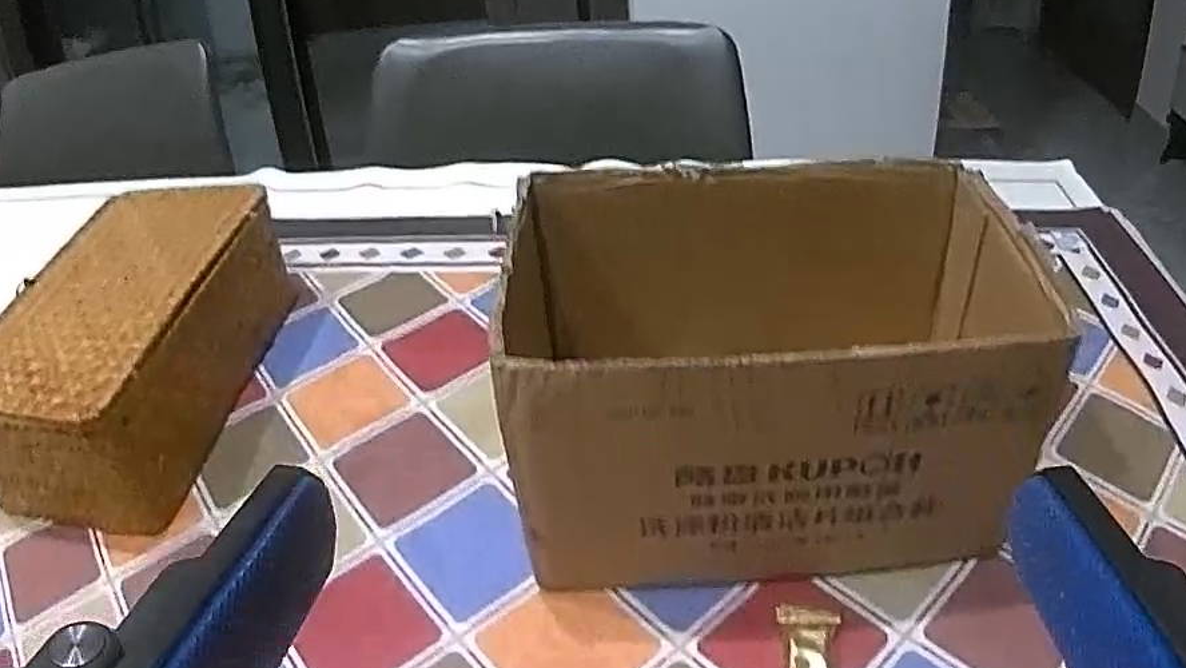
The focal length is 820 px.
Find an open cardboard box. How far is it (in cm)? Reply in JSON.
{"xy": [776, 388], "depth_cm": 29.5}
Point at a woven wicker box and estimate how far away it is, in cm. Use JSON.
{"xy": [122, 354], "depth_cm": 37.8}
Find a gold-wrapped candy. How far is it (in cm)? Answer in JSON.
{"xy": [806, 661], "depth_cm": 32.3}
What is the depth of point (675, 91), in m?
0.769
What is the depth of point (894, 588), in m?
0.364
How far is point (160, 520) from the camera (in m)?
0.383
